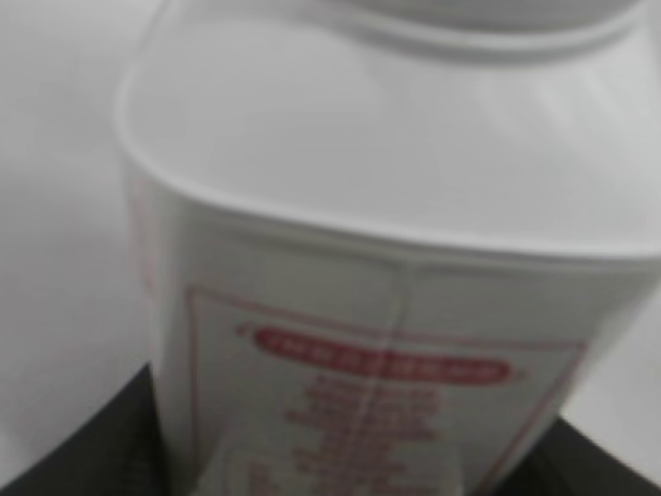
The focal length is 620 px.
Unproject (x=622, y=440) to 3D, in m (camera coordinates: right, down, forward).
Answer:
(0.063, 0.042, 0.140)

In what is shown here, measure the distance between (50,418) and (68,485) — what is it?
48 millimetres

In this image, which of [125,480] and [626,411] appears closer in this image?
[125,480]

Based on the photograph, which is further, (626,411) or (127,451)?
(626,411)

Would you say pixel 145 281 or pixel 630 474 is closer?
pixel 630 474

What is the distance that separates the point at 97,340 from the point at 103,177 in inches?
1.98

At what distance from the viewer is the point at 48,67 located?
0.624 ft

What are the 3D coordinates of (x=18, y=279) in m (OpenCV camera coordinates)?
(-0.070, 0.007, 0.137)

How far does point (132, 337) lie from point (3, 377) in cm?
2.6

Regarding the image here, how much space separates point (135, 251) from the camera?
14.9 cm

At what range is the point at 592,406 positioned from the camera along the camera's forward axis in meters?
0.144

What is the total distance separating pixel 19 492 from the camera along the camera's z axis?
75 mm

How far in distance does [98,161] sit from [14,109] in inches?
1.29

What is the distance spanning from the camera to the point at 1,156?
0.528 ft

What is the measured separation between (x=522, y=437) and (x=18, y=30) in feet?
0.647

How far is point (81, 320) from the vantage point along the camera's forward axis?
0.440ft

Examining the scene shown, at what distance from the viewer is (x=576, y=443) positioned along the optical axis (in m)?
0.087

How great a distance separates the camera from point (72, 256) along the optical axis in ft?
0.474

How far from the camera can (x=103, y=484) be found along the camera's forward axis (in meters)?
0.078

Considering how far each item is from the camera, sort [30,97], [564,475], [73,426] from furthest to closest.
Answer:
[30,97] → [73,426] → [564,475]

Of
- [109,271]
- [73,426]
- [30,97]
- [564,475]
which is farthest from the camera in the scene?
[30,97]

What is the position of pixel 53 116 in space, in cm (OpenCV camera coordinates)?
(-8.0, -3.8, 17.5)

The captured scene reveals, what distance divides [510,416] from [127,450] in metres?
0.055
